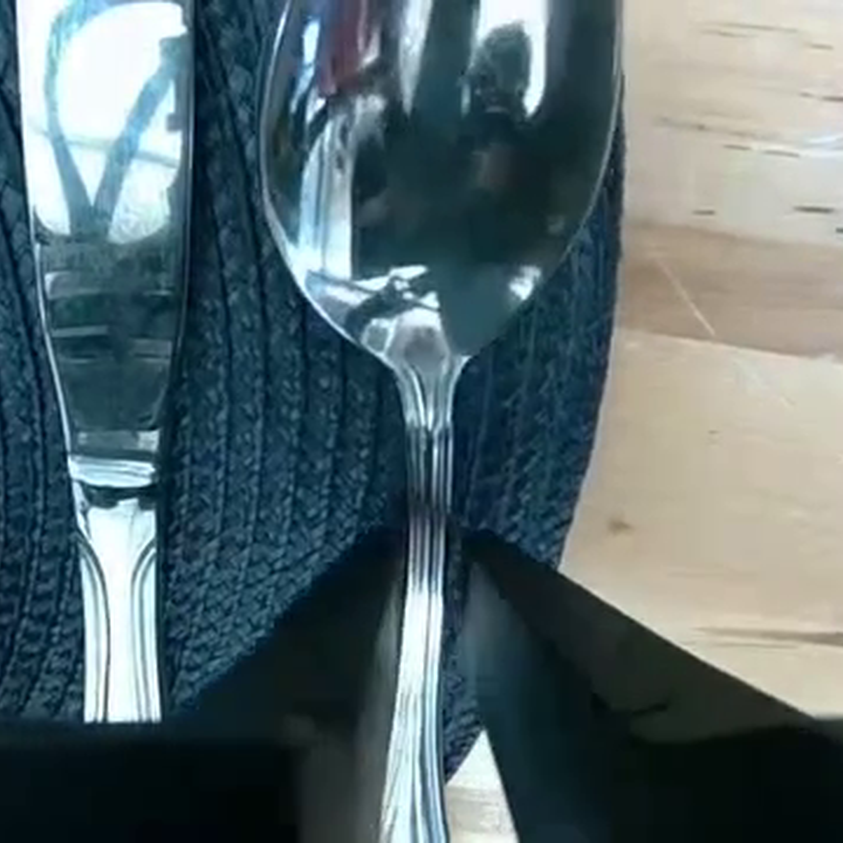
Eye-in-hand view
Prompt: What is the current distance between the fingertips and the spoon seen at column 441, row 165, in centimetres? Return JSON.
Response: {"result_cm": 5.5}

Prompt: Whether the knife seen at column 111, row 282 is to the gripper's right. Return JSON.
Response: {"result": false}

